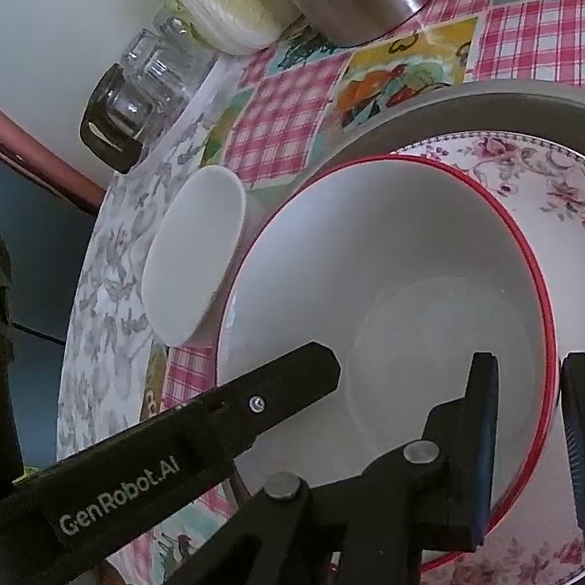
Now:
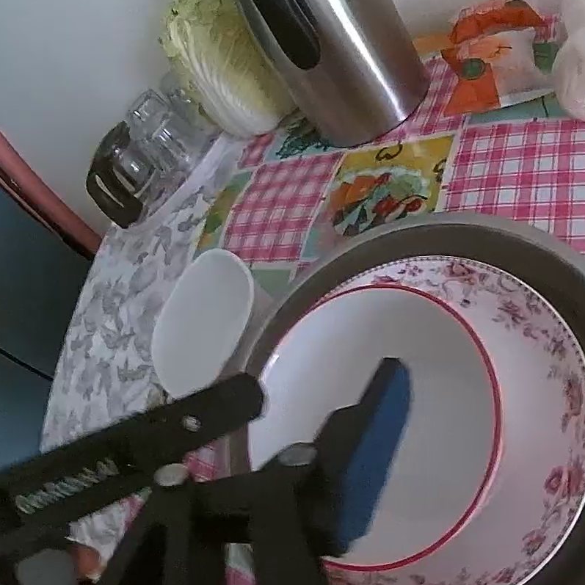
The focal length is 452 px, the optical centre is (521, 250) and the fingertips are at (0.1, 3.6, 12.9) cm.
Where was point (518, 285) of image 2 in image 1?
[575, 158]
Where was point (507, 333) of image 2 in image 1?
[561, 225]
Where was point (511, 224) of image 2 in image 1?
[558, 90]
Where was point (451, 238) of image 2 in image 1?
[483, 112]
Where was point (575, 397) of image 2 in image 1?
out of view
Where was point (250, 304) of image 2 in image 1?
[242, 218]
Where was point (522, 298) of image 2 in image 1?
[581, 176]
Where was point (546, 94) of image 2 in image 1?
out of view
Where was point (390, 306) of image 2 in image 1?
[402, 188]
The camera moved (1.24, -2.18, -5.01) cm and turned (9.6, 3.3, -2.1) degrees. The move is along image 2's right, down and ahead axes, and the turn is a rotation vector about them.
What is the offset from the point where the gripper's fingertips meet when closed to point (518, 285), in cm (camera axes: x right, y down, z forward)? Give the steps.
Same point in image 1: (575, 158)
Lens distortion: small
Without the rotation = (575, 158) rotated by (-9.6, -3.3, 2.1) degrees = (550, 237)
Disparity in y = 237 − 285 = -48 px
Pixels from centre = 237 − 250 = -13 px
Depth = (focal length × move down − pixels from centre × move ahead) ÷ disparity = (452 × (-2.18) − (-13) × (-5.01)) ÷ (-48) = (-985.36 − 65.13) ÷ (-48) = -1050.49 ÷ (-48) = 21.9 cm
Right of the camera = (x − centre x) × depth ÷ focal length = (518 − 521) × 21.9 ÷ 452 = -0.1 cm
Down from the camera = (y − centre y) × depth ÷ focal length = (285 − 250) × 21.9 ÷ 452 = 1.7 cm
Offset = (right, down, depth) − fingertips = (-0.1, 1.7, 21.9) − (0.1, 3.6, 12.9) = (-0.2, -1.9, 9.0) cm
Would the fingertips close on that exact spot? no
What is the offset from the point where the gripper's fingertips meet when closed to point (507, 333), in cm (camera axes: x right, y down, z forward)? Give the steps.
Same point in image 1: (561, 225)
Lens distortion: small
Without the rotation = (561, 225) rotated by (-9.6, -3.3, 2.1) degrees = (534, 302)
Disparity in y = 302 − 333 = -31 px
Pixels from centre = 302 − 250 = 52 px
Depth = (focal length × move down − pixels from centre × move ahead) ÷ disparity = (452 × (-2.18) − 52 × (-5.01)) ÷ (-31) = (-985.36 − (-260.52)) ÷ (-31) = -724.84 ÷ (-31) = 23.4 cm
Right of the camera = (x − centre x) × depth ÷ focal length = (507 − 521) × 23.4 ÷ 452 = -0.7 cm
Down from the camera = (y − centre y) × depth ÷ focal length = (333 − 250) × 23.4 ÷ 452 = 4.3 cm
Offset = (right, down, depth) − fingertips = (-0.7, 4.3, 23.4) − (0.1, 3.6, 12.9) = (-0.8, 0.7, 10.5) cm
Would the fingertips close on that exact spot? no
